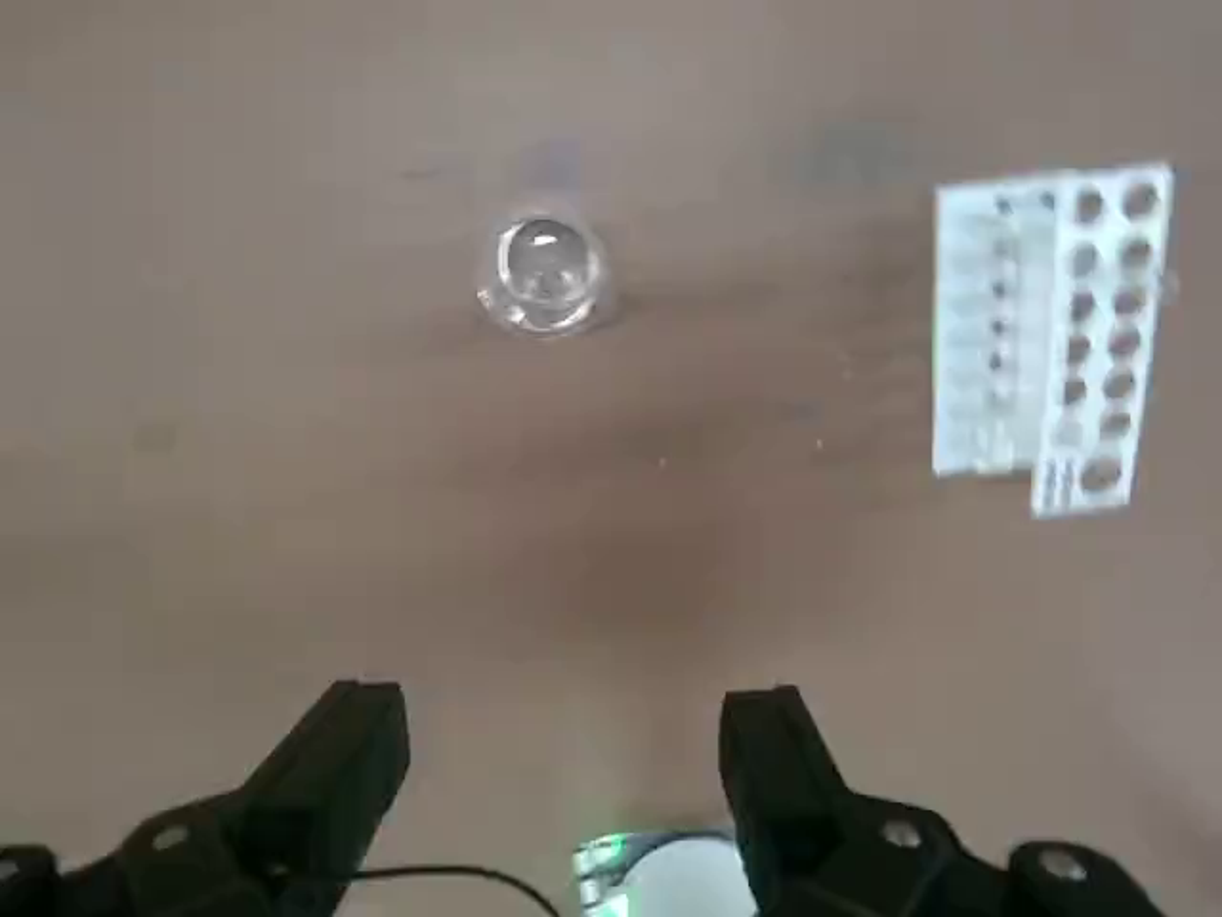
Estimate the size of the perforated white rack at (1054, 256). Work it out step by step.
Actual size ≈ 24.8 cm
Opposite edges: (1047, 516), (1055, 173)
Size in the image = √((1055 - 1047)² + (516 - 173)²) = 343 px
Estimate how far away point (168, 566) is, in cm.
60.4
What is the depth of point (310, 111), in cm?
49.1
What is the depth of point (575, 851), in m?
0.73
